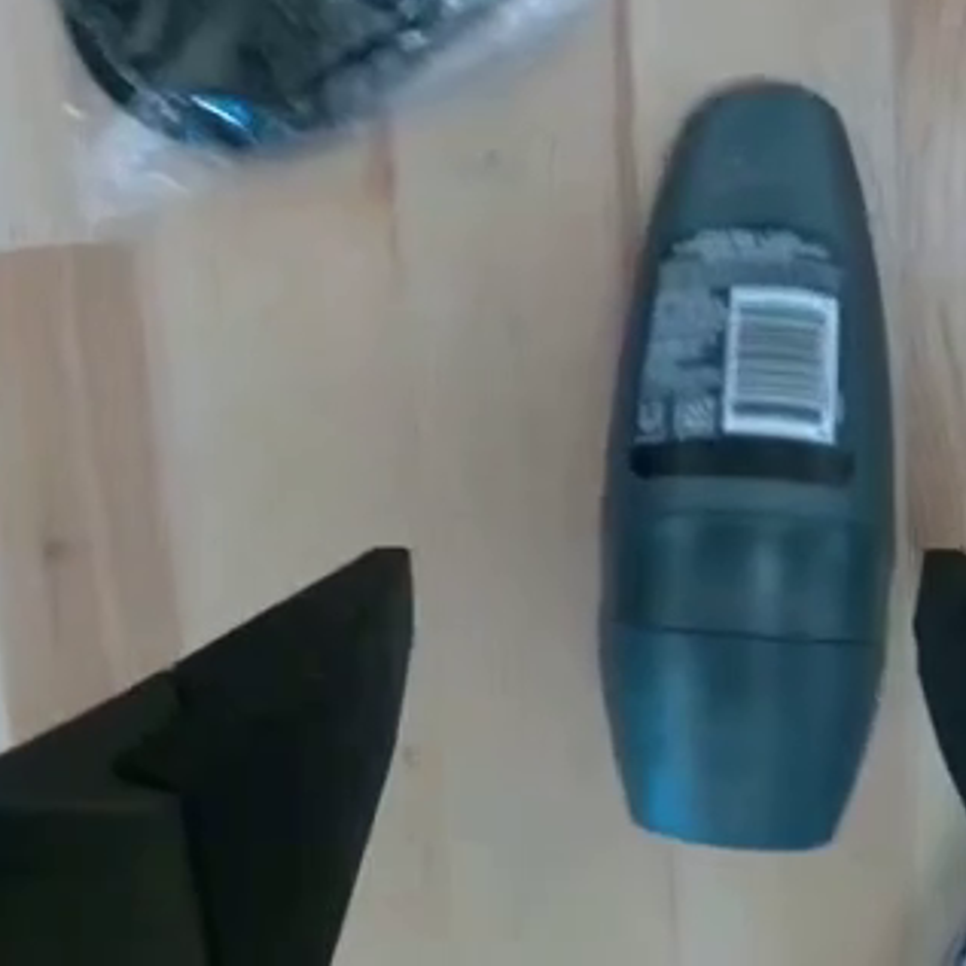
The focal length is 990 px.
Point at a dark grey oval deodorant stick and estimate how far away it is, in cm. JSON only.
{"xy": [748, 498], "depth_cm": 13.8}
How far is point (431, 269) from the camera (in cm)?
17.8
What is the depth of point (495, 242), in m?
0.176
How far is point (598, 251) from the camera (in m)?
0.174
